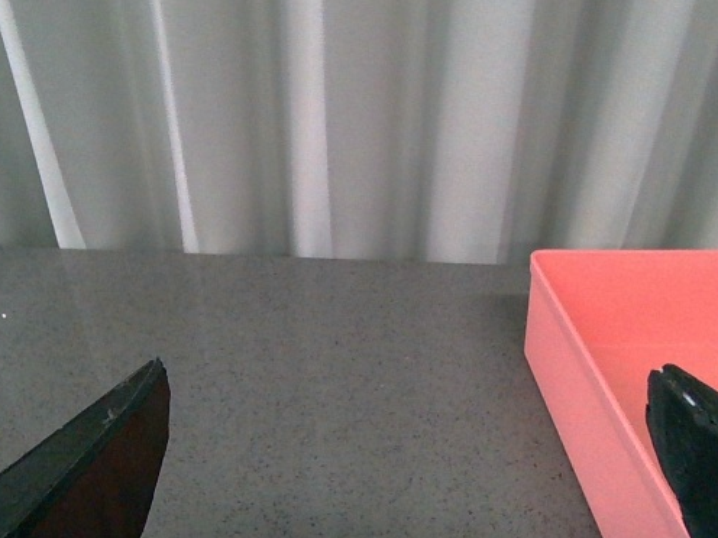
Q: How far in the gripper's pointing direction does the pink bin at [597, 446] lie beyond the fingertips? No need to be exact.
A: Around 19 centimeters
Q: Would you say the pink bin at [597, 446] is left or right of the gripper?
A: Right
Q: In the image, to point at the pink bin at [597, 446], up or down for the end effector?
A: Down
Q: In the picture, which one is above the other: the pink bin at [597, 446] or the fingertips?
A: The fingertips
